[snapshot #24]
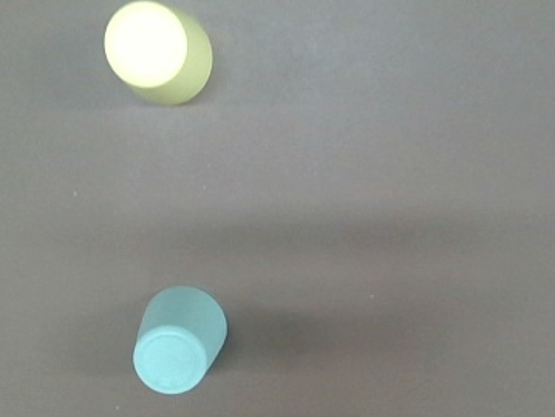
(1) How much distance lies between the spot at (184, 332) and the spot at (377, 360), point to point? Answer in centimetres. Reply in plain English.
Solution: Best guess: 18.9 centimeters.
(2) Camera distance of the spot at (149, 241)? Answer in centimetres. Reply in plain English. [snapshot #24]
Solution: I'd estimate 51.8 centimeters.
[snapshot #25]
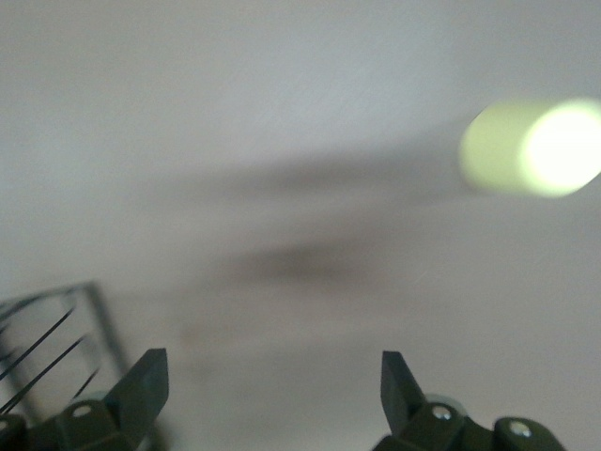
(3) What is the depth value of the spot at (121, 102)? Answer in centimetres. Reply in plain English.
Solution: Roughly 32.2 centimeters.
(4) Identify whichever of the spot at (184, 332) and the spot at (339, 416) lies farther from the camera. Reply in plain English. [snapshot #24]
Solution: That would be the spot at (339, 416).
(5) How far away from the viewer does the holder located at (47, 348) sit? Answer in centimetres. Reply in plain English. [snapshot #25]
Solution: Somewhere near 38.6 centimeters.
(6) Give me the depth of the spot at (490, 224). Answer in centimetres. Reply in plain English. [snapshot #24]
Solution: It's about 51.5 centimeters away.
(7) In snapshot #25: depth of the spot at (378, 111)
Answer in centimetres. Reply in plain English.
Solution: Approximately 31.3 centimeters.
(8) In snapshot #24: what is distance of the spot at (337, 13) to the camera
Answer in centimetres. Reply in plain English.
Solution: I'd estimate 49.3 centimeters.
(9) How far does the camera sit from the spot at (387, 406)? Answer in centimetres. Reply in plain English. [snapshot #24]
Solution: About 53.7 centimeters from the camera.
